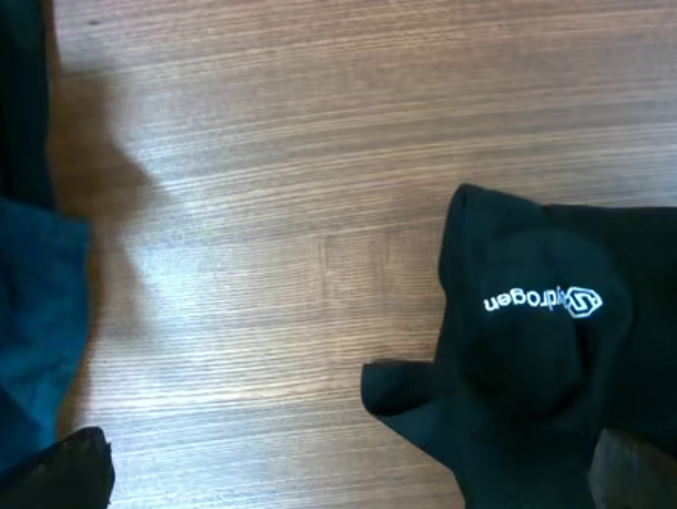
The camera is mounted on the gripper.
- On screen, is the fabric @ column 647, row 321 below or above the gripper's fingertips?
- Above.
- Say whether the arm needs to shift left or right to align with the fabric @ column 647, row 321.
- Right.
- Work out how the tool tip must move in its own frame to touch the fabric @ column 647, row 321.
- Right by 167 mm; down by 75 mm; forward by 173 mm.
